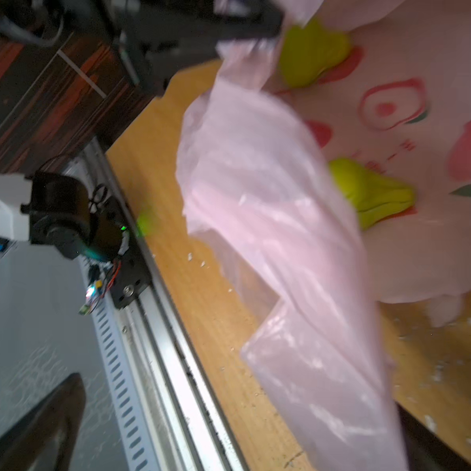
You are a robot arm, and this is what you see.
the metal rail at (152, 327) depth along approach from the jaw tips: 8 inches
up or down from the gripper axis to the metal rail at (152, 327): down
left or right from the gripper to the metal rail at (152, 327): left
